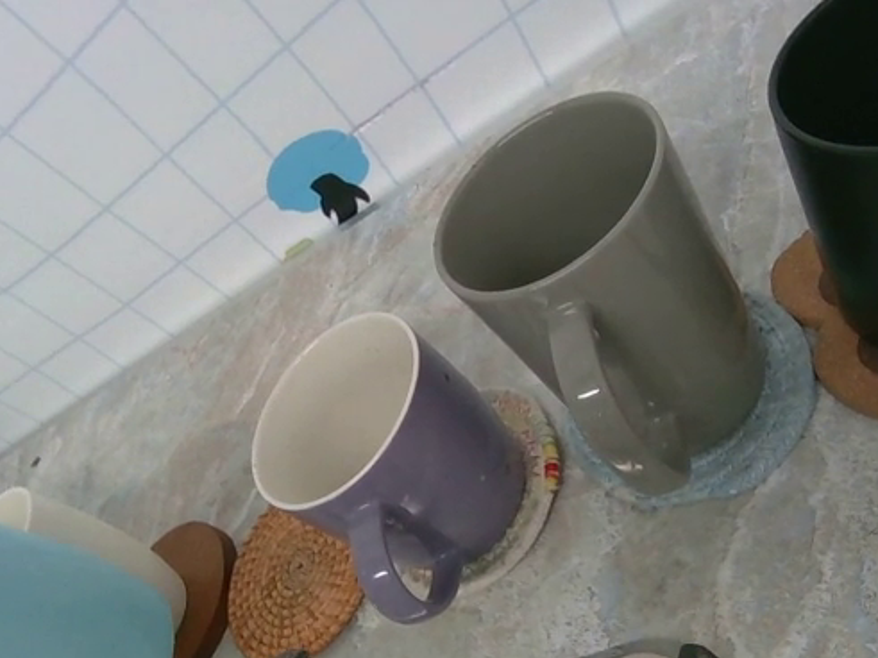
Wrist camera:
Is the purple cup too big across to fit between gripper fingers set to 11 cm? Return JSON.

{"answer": false}

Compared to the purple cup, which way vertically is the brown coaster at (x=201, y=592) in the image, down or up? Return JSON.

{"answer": "down"}

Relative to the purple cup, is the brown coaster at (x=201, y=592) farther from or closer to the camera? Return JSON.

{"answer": "farther"}

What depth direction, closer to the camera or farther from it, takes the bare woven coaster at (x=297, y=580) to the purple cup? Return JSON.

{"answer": "closer"}

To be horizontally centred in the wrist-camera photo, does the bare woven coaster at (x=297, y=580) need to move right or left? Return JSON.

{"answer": "right"}

